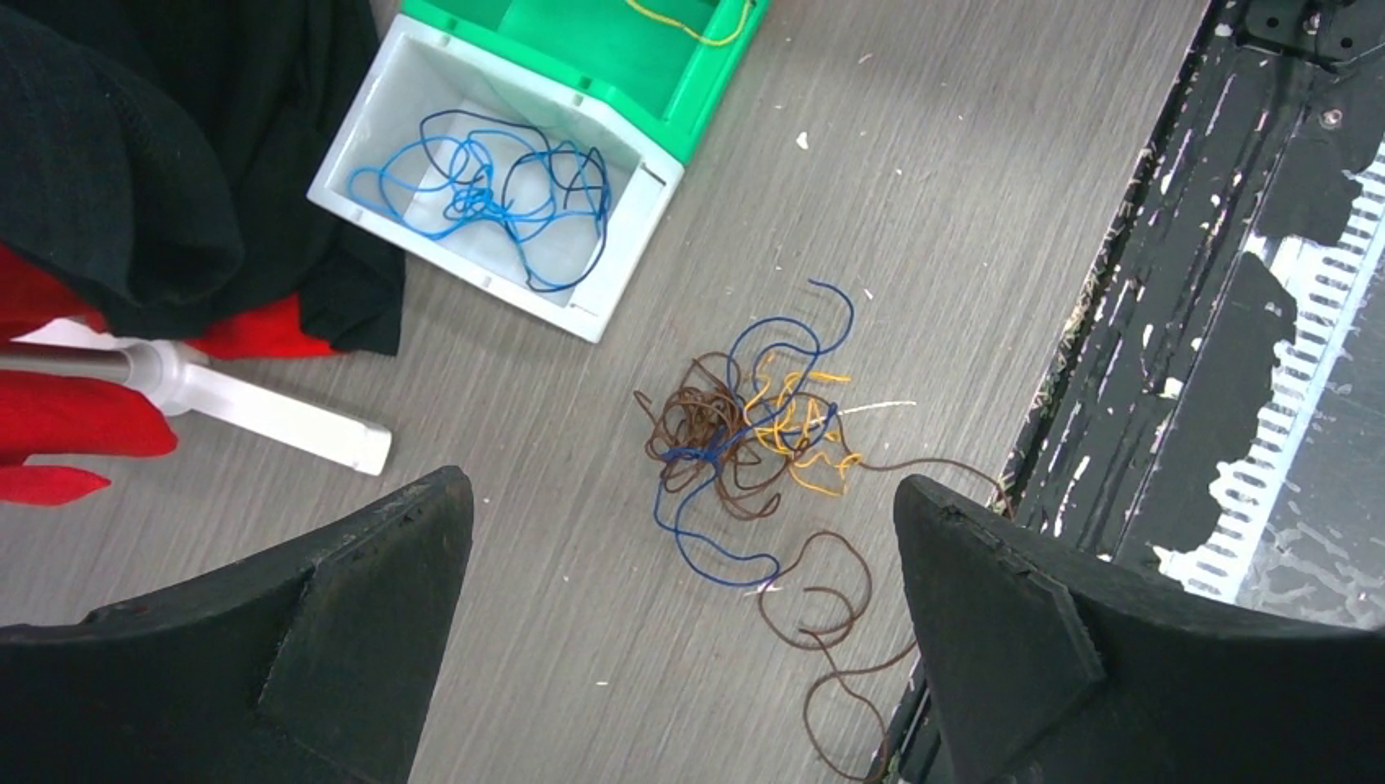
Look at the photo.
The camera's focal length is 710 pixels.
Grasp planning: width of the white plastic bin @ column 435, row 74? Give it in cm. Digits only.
11.9

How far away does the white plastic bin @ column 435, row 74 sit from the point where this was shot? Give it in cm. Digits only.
43.4

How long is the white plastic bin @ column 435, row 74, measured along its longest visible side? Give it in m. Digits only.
0.184

